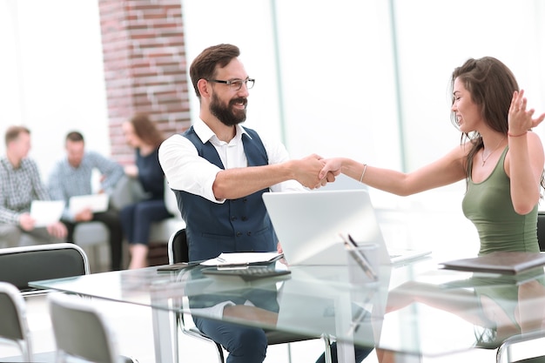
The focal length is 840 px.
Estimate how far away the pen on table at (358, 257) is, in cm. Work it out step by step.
Edge pixels: (343, 234), (374, 280)
Real size ≈ 13.7 cm
Apparent size = √((374 - 343)² + (280 - 234)²) = 55 px
Depth = focal length × real size / apparent size = 840 × 13.7 / 55 = 209.2 cm
